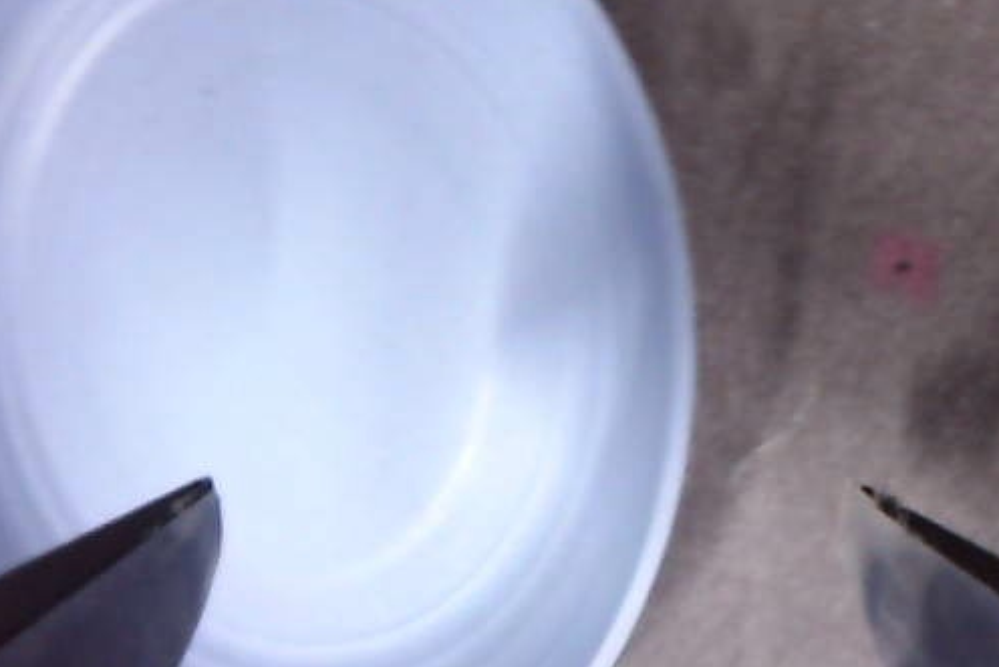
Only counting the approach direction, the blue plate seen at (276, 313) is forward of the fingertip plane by 0.072 m.
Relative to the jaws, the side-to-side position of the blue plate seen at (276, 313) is 0.060 m to the left.
